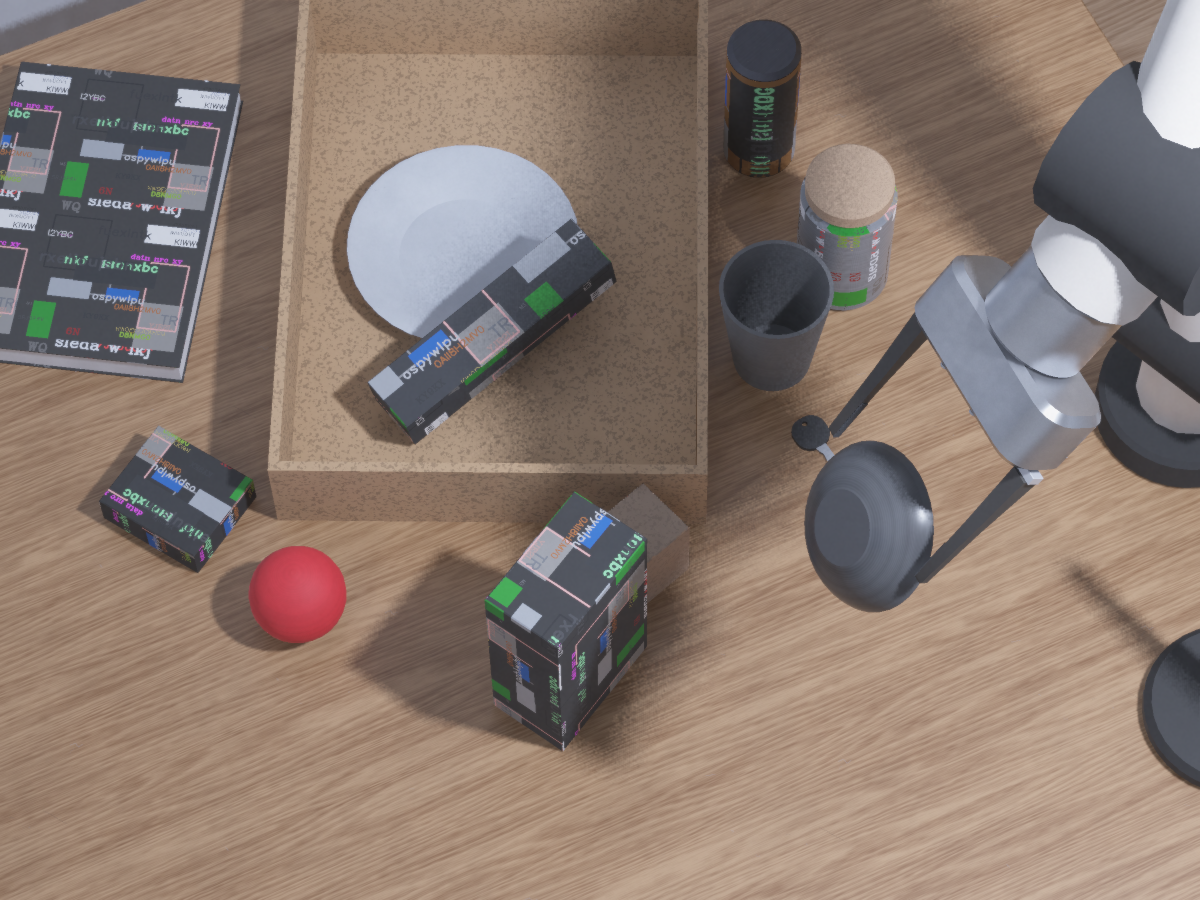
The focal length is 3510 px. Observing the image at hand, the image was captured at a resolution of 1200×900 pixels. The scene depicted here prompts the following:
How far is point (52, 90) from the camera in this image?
2.602 meters

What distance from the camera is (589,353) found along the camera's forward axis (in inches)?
99.00

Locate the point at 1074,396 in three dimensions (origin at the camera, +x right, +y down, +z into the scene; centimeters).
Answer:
(26.1, -2.9, 193.1)

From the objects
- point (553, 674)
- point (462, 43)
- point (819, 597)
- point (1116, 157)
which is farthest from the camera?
point (462, 43)

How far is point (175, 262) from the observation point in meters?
2.531

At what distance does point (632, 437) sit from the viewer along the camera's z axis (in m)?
2.482

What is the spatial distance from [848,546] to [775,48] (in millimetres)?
556

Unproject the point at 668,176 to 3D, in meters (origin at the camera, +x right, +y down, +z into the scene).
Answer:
(0.051, -0.202, 2.585)

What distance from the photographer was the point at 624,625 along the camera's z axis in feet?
7.643

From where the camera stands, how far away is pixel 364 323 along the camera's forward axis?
252.8 centimetres

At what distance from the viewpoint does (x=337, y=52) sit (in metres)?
2.638

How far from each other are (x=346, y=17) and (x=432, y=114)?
9.6 centimetres

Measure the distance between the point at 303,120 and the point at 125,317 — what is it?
0.633ft

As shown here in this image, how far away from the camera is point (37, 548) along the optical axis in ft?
8.034

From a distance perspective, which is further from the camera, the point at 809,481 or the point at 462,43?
the point at 462,43

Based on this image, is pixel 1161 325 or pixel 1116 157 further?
pixel 1161 325

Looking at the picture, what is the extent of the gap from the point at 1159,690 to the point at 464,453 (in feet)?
1.679

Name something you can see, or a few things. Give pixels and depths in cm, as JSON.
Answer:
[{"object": "can", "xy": [761, 98], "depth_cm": 249.0}]
